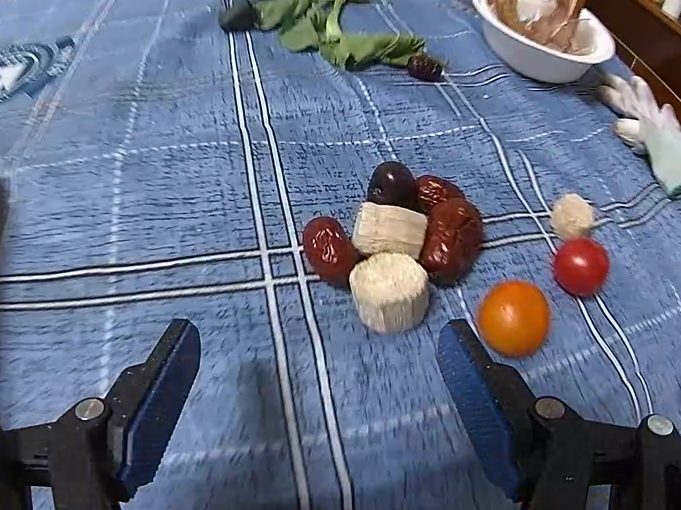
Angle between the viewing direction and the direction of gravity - 35°
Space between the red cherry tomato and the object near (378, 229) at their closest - 74 millimetres
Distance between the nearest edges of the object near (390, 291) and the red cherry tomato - 80 millimetres
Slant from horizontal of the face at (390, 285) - 16°
